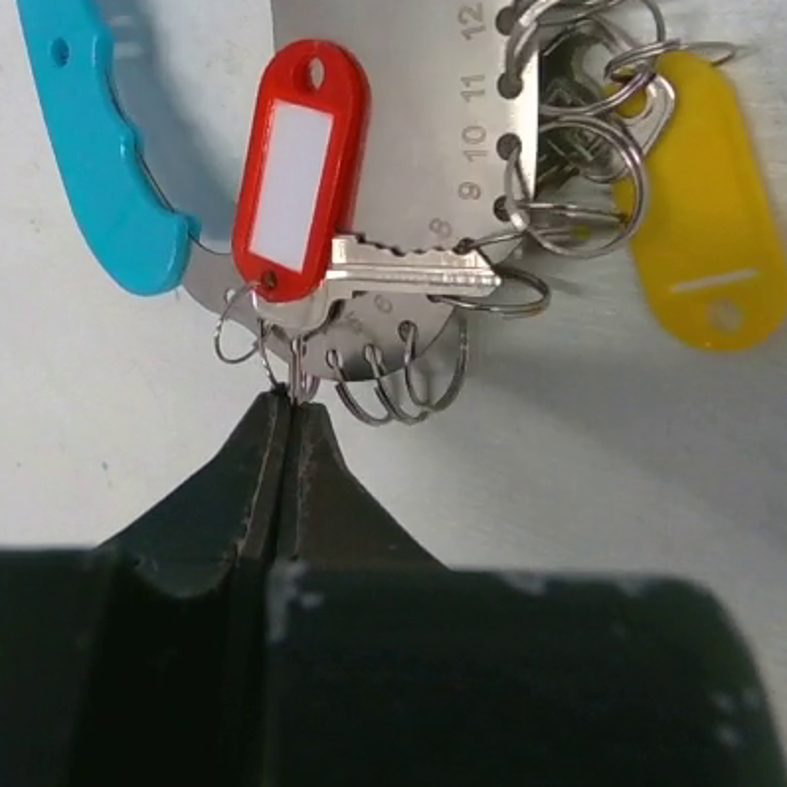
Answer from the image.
- With left and right reversed by mistake, which of the yellow tag at x=708, y=250 or the small silver key at x=360, y=267 would be picked as 'the one on the left'?
[a] the yellow tag [b] the small silver key
- [a] the yellow tag
- If the picture were rotated 90 degrees to the right, would the yellow tag at x=708, y=250 sit below or above the red tag at x=299, y=180?
[a] below [b] above
- [a] below
